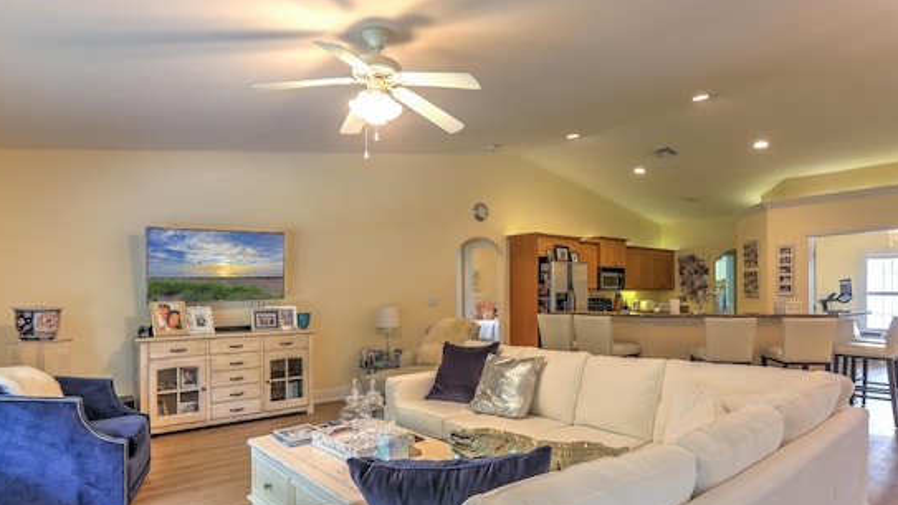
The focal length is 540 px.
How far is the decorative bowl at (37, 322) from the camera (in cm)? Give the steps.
Edge pixels: (14, 323), (60, 323)
True size ~ 37.8 cm
Apparent size = 60 - 14 = 46 px
Depth = focal length * true size / apparent size = 540 * 37.8 / 46 = 443.7 cm
